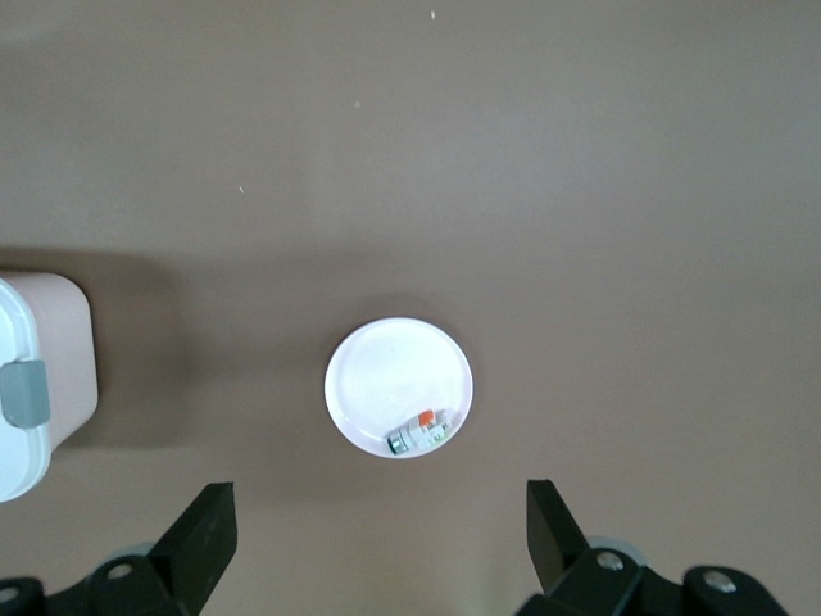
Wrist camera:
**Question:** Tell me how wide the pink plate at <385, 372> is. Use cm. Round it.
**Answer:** 18 cm

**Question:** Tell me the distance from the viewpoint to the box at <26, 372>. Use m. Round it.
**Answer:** 0.46 m

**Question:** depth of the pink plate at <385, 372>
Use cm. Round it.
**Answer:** 63 cm

